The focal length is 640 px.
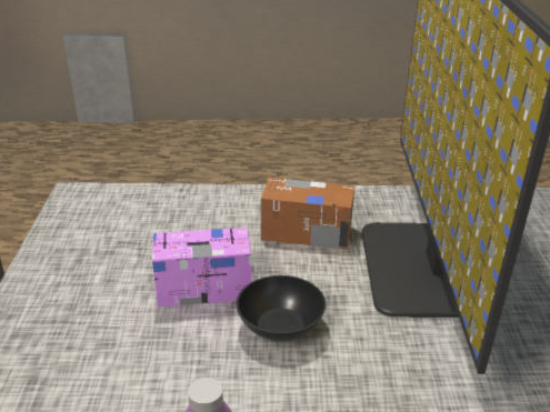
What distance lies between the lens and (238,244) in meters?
0.838

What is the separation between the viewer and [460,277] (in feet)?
2.360

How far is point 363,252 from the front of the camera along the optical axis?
3.140 feet

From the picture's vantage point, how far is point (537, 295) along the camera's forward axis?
2.854 feet

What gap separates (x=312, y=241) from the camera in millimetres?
967

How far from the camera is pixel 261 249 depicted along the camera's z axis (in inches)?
37.92

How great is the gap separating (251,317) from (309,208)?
201 millimetres

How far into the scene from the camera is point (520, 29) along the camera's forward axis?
55.6cm

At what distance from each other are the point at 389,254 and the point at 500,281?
0.351m

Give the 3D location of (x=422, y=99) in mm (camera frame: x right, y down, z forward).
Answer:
(218, -157, 944)

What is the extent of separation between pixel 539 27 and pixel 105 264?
2.156 ft

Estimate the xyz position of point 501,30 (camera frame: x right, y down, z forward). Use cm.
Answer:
(21.5, -16.6, 60.5)

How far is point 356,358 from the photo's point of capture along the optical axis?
2.519 ft

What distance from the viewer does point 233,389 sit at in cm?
72.6

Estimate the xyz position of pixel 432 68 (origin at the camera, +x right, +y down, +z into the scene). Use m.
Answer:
(0.218, -0.190, 0.885)
